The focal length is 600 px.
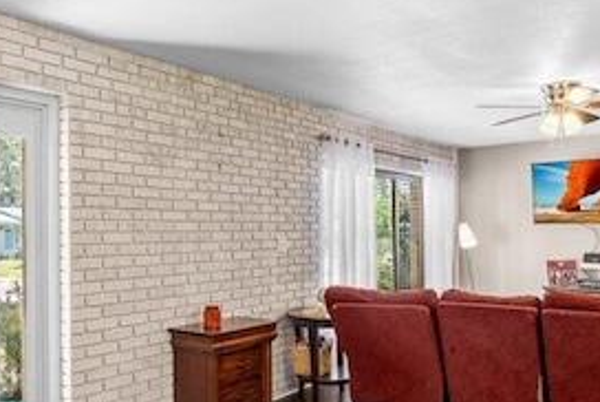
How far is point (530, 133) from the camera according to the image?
664 cm

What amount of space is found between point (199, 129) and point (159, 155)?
0.42 m

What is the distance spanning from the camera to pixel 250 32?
346cm

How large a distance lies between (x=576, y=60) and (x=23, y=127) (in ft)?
11.1

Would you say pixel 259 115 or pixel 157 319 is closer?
pixel 157 319

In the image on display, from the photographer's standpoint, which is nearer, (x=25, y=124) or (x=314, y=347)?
(x=25, y=124)

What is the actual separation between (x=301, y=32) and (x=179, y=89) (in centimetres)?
105

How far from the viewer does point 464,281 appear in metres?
7.56

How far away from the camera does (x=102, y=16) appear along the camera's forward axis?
3.22 m

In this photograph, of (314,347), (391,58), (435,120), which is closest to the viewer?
(391,58)

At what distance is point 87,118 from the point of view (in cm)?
352

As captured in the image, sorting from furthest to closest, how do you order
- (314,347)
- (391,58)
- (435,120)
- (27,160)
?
(435,120) → (314,347) → (391,58) → (27,160)

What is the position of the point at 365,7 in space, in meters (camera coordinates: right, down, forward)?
(0.32, -0.93, 3.14)

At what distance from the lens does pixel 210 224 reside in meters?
4.26

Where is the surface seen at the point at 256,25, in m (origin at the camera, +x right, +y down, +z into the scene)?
(-0.24, -0.91, 3.37)

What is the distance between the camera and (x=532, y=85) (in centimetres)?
461

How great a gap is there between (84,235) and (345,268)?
2.66m

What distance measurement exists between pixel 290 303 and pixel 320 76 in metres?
1.82

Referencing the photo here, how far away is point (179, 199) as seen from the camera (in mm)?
4035

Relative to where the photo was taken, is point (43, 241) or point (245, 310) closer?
point (43, 241)

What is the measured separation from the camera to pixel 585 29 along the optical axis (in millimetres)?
3501

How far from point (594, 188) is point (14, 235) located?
579 cm

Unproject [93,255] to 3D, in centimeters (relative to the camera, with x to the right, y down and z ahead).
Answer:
(-120, 33, 346)
